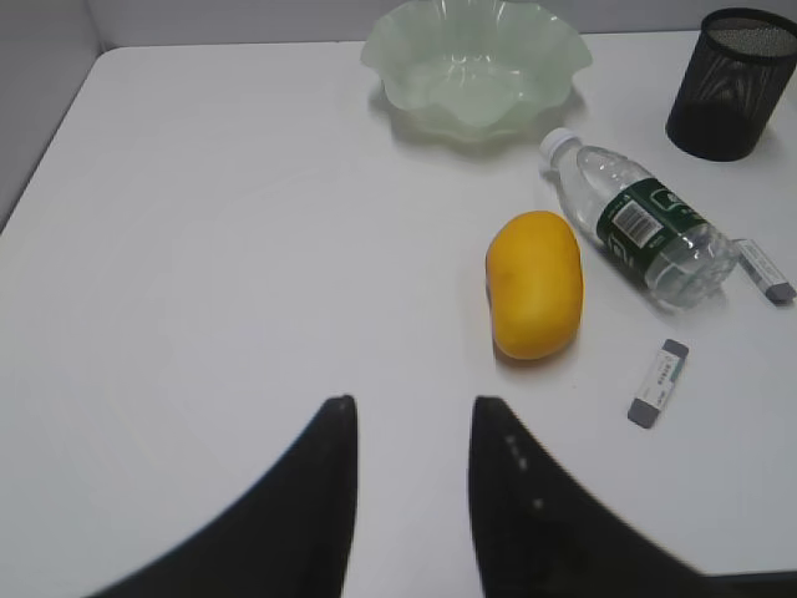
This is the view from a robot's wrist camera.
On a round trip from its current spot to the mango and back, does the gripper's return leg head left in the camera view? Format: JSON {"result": "yes"}
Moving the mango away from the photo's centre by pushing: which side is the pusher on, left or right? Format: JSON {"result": "left"}
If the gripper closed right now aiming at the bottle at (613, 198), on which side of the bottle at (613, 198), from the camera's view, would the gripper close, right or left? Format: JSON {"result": "left"}
